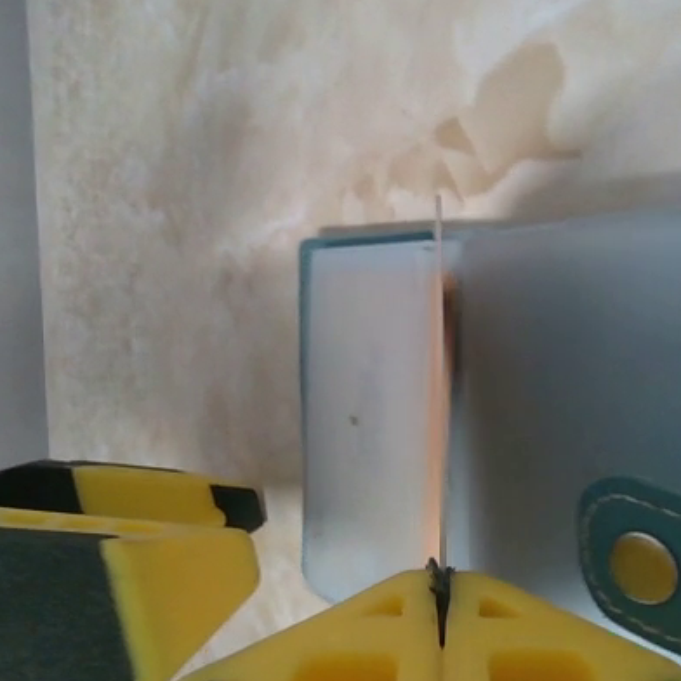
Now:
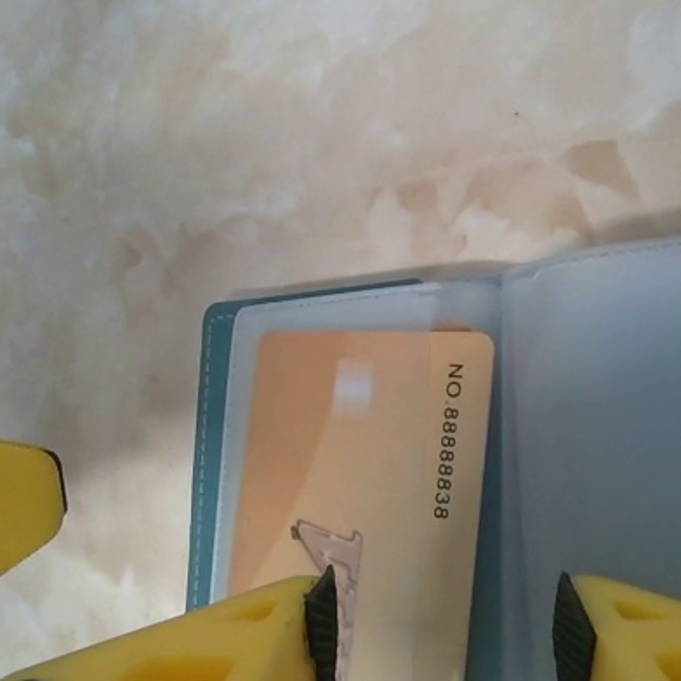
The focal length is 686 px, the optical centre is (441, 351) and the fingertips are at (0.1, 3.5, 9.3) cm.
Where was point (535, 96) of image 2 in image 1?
[412, 96]
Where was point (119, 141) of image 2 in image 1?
[206, 195]
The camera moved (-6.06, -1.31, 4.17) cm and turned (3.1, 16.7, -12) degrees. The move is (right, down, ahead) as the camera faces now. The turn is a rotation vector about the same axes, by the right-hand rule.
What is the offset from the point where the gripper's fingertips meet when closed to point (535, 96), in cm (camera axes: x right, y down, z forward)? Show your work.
Match in image 1: (412, 96)
Lens distortion: small
Without the rotation = (412, 96) rotated by (-3.1, -16.7, 12) degrees = (260, 105)
Parallax in x = 260 − 535 = -275 px
Pixels from centre = 260 − 441 = -181 px
Depth = (focal length × move right − pixels from centre × move ahead) ÷ parallax = (686 × (-6.06) − (-181) × 4.17) ÷ (-275) = (-4157.16 − (-754.77)) ÷ (-275) = -3402.39 ÷ (-275) = 12.4 cm
Right of the camera = (x − centre x) × depth ÷ focal length = (535 − 441) × 12.4 ÷ 686 = 1.7 cm
Down from the camera = (y − centre y) × depth ÷ focal length = (96 − 351) × 12.4 ÷ 686 = -4.6 cm
From the fingertips = (right, down, depth) − fingertips = (1.7, -4.6, 12.4) − (0.1, 3.5, 9.3) = (1.6, -8.1, 3.1) cm
Between the fingers? no
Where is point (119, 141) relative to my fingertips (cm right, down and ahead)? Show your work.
Match in image 1: (206, 195)
Lens distortion: small
Without the rotation = (206, 195) rotated by (-3.1, -16.7, 12) degrees = (-1, 139)
Parallax in x = -1 − 119 = -120 px
Pixels from centre = -1 − 441 = -442 px
Depth = (focal length × move right − pixels from centre × move ahead) ÷ parallax = (686 × (-6.06) − (-442) × 4.17) ÷ (-120) = (-4157.16 − (-1843.14)) ÷ (-120) = -2314.02 ÷ (-120) = 19.3 cm
Right of the camera ≈ -9.2 cm
Down from the camera ≈ -6.0 cm
From the fingertips = (right, down, depth) − fingertips = (-9.2, -6.0, 19.3) − (0.1, 3.5, 9.3) = (-9.3, -9.5, 10.0) cm
Between the fingers? no
